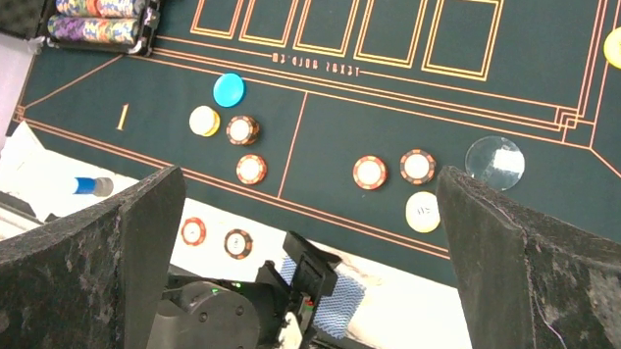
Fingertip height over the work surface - 39 cm
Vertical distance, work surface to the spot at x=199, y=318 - 26 cm
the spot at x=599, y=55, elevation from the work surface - 0 cm
